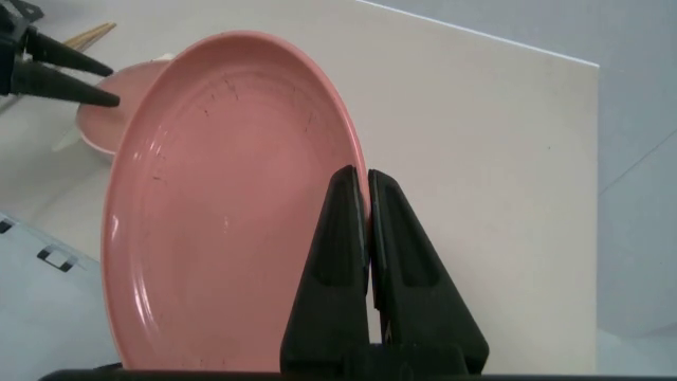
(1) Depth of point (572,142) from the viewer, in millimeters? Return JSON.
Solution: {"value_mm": 473}
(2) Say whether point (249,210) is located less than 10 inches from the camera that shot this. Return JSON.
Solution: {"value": true}
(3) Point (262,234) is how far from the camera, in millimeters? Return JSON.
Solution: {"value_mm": 158}
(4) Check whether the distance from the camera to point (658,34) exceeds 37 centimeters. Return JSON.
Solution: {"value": true}
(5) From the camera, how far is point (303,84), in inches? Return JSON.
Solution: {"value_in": 5.7}
